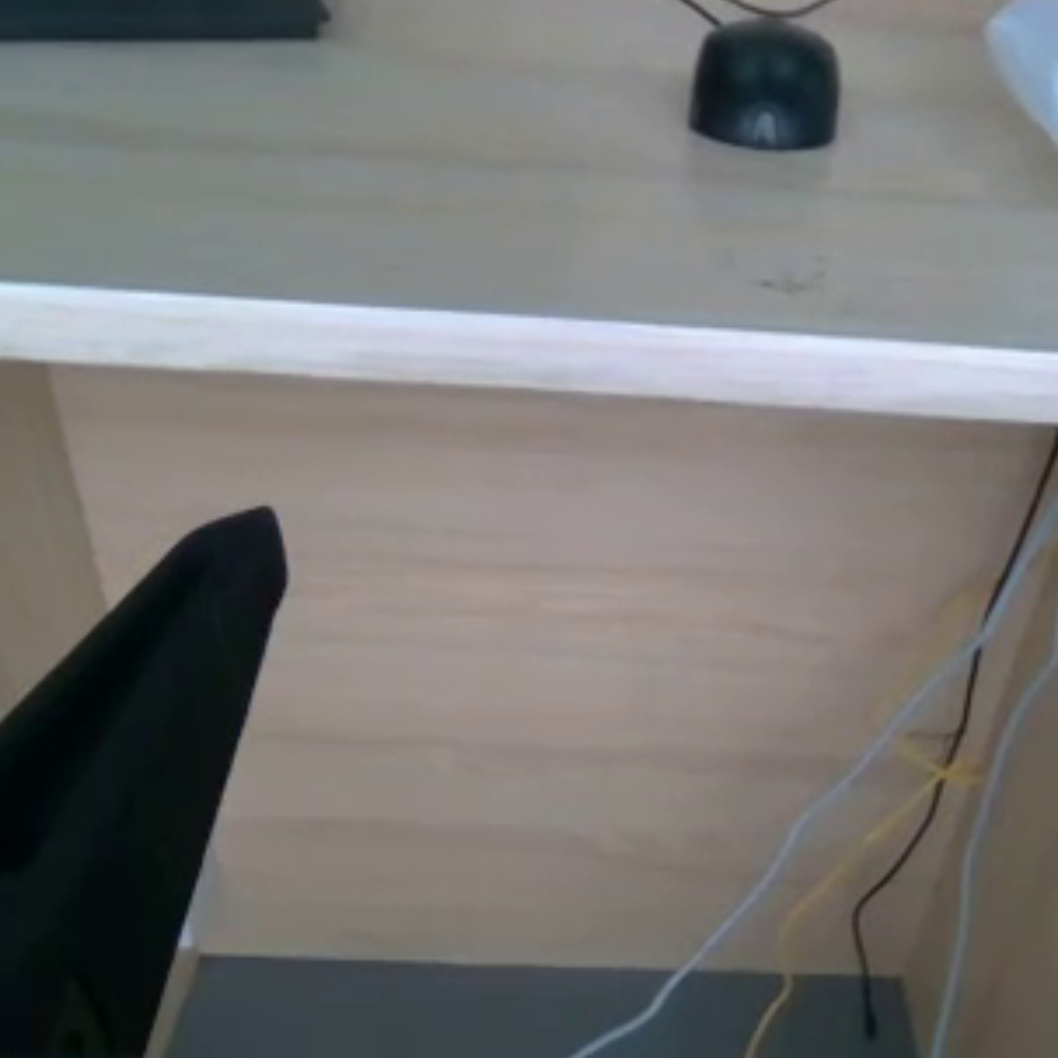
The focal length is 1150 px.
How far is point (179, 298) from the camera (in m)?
0.246
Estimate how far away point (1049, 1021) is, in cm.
87.3
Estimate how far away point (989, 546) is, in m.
0.873
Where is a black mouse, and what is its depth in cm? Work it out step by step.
Pixel: (766, 75)
Endpoints: (696, 83), (836, 83)
Size in pixels = 836 - 696 = 140 px
True size: about 4.8 cm
Distance from the camera = focal length * true size / size in pixels = 1150 * 4.8 / 140 = 39.4 cm
